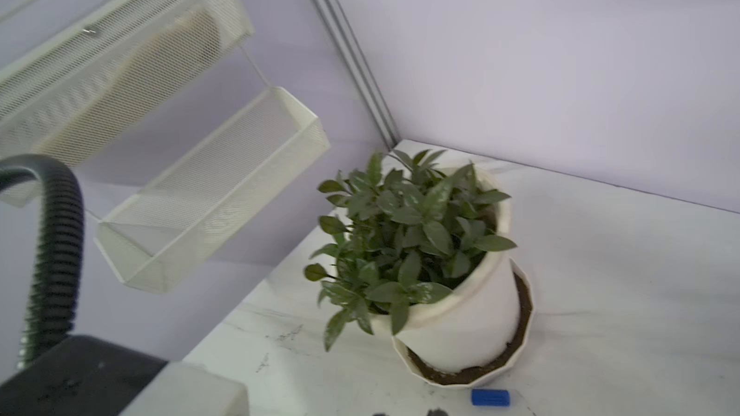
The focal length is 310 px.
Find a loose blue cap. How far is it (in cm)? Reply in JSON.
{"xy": [490, 397], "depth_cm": 29.0}
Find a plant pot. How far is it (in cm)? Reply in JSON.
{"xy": [468, 319], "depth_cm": 24.7}
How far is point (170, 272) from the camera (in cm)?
42.9
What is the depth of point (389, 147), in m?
0.72
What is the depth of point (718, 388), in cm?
23.4
